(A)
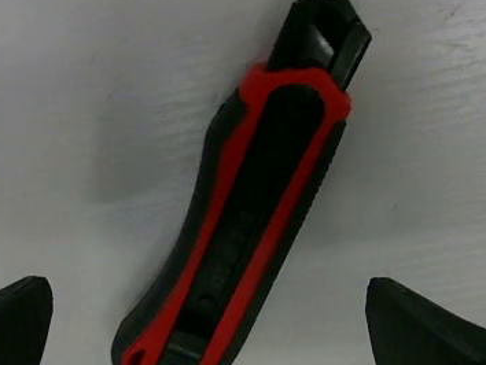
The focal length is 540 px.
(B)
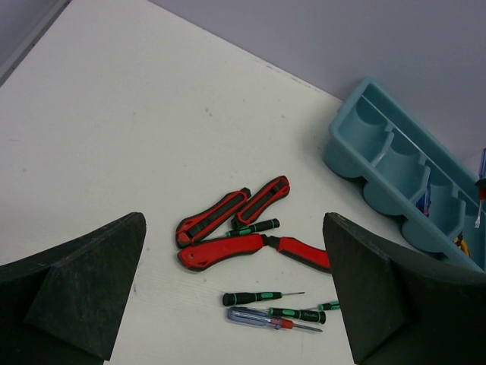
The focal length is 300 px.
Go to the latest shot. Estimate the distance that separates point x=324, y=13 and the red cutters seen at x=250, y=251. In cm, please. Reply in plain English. roughly 52.3cm
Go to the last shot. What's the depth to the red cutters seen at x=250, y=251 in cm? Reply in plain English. That's 46.3cm.
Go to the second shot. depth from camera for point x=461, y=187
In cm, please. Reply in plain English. 77.2cm.
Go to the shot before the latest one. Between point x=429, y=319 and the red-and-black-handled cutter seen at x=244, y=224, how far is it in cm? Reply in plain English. Around 6.1cm, point to point.
